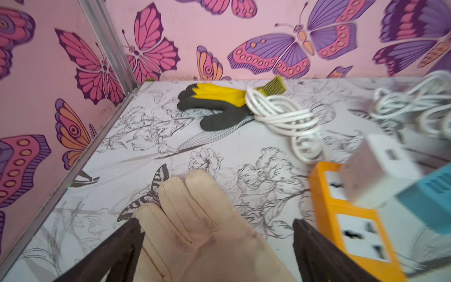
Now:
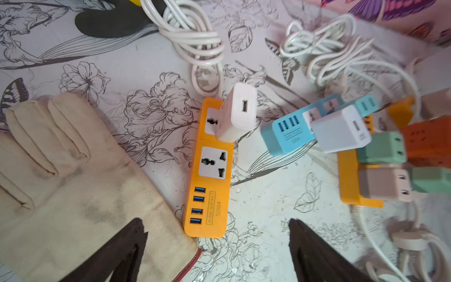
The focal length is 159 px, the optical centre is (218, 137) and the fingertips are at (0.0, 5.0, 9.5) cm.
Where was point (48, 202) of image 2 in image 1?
[187, 274]
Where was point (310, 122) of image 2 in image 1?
out of view
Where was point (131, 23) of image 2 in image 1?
[235, 117]
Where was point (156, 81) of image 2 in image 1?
[259, 155]
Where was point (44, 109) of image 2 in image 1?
[183, 183]
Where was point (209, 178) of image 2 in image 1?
[364, 260]
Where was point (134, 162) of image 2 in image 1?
[260, 234]
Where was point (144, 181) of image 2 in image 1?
[275, 259]
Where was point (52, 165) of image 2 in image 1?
[189, 233]
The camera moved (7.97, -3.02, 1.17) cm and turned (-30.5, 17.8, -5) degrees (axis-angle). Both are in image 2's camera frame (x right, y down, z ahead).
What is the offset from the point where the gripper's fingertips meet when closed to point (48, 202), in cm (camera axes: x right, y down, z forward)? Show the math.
In image 1: (187, 274)
Lens distortion: small
With the camera's turn undone = (187, 274) rotated by (30.5, -17.8, 5) degrees = (138, 168)
Parallax in x = 138 − 48 = 90 px
Pixels from centre = 138 − 218 = -80 px
Depth = (focal length × move right − pixels from centre × move ahead) / parallax = (159 × 7.97 − (-80) × 1.17) / 90 = (1267.23 − (-93.6)) / 90 = 1360.83 / 90 = 15.1 cm
Right of the camera ≈ -16.2 cm
Down from the camera ≈ 5.8 cm
From the fingertips = (right, down, depth) − fingertips = (-16.2, 5.8, 15.1) − (0.0, 5.0, 9.5) = (-16.2, 0.8, 5.6) cm
Between the fingers? no
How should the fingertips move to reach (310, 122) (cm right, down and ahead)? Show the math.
In image 1: out of view, so can't triangulate
Depth by eye ≈ 24.7 cm
Right of the camera ≈ 14.4 cm
Down from the camera ≈ -2.2 cm
From the fingertips = (right, down, depth) − fingertips = (14.4, -2.2, 24.7) − (0.0, 5.0, 9.5) = (14.4, -7.2, 15.2) cm
Between the fingers? no
